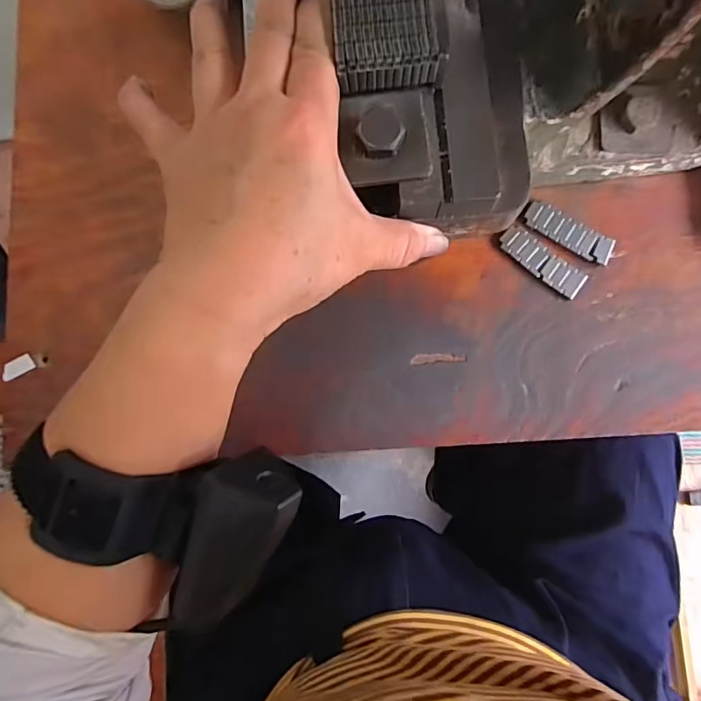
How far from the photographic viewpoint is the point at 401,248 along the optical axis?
0.695 ft

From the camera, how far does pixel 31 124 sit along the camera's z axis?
315mm

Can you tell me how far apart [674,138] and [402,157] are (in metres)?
0.180

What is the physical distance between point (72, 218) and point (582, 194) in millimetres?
316

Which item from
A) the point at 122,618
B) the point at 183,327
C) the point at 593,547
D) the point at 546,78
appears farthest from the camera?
the point at 593,547

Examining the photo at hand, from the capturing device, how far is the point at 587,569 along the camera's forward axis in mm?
413

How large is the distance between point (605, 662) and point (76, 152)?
52.8 cm

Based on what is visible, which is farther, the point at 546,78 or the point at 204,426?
the point at 546,78

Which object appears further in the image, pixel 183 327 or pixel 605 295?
pixel 605 295

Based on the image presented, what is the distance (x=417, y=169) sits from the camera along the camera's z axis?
0.204m

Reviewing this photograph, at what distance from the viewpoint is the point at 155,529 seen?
192 millimetres

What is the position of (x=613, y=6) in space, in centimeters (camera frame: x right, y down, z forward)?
(10.7, -14.1, 20.3)

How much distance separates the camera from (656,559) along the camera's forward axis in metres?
0.414

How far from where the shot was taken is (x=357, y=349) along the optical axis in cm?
29.6

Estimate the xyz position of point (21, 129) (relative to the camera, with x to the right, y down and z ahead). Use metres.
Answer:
(-0.210, -0.141, 0.317)

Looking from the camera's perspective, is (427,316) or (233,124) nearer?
(233,124)

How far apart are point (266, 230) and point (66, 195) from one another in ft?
0.689

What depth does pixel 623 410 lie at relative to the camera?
285 mm

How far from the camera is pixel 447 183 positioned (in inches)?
8.10

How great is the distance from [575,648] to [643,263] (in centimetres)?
30.1

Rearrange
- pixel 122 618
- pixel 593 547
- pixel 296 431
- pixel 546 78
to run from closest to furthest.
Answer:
1. pixel 122 618
2. pixel 546 78
3. pixel 296 431
4. pixel 593 547

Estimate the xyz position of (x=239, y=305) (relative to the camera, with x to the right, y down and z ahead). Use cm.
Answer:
(-3.8, -1.5, 17.1)
